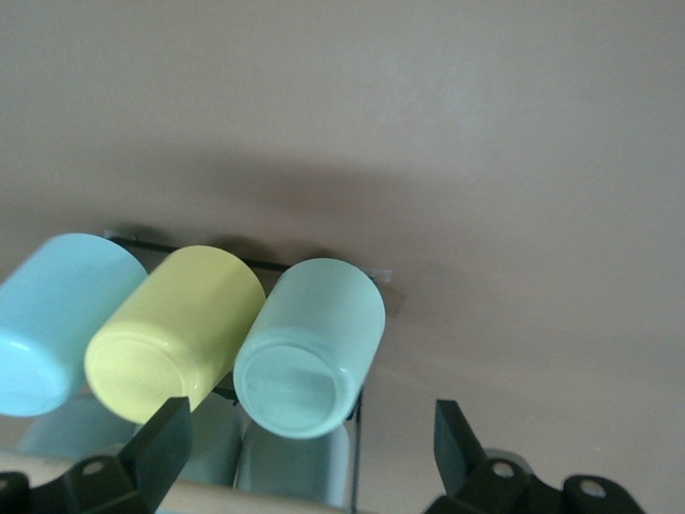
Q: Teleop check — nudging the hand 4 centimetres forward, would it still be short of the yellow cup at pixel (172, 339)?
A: no
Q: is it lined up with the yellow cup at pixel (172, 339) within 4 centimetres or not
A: no
